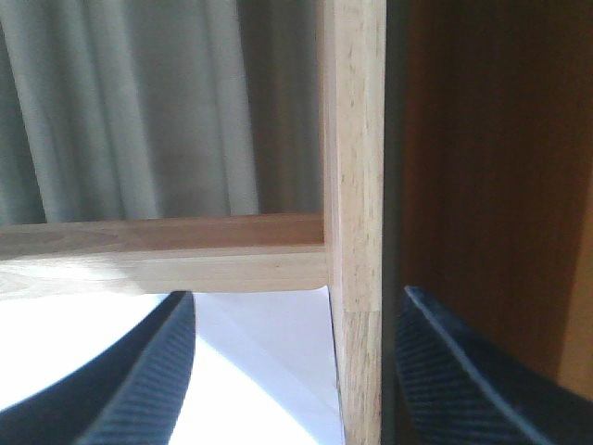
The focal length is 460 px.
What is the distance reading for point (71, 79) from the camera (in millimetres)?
533

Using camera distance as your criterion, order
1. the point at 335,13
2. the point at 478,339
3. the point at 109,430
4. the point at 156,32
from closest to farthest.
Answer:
the point at 109,430, the point at 478,339, the point at 335,13, the point at 156,32

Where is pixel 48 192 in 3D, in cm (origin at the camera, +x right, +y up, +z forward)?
(-30.6, 2.0, 57.4)

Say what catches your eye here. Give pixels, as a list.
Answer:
- paper (269, 371)

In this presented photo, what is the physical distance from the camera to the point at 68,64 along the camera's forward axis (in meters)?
0.53

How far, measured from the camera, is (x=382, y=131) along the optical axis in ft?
0.49

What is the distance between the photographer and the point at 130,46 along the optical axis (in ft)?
1.71

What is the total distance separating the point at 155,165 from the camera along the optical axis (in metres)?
0.57

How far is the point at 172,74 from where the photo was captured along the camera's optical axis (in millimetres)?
536

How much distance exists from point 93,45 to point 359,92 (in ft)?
1.56

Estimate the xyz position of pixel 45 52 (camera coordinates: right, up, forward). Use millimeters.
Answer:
(-280, 175, 519)

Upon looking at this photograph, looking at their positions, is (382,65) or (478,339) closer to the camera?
(478,339)

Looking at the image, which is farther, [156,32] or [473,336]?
[156,32]

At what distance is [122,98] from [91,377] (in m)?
0.52

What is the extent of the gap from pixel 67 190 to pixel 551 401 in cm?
60.8

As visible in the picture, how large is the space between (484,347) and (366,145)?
8.1cm

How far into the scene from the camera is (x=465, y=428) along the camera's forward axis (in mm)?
78

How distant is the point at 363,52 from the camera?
0.14 metres
